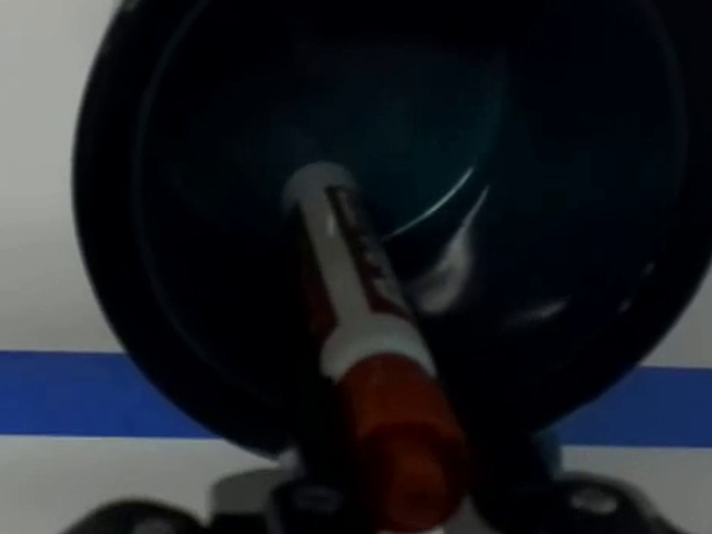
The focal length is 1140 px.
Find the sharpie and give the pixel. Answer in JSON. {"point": [364, 299]}
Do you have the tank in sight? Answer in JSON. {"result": false}
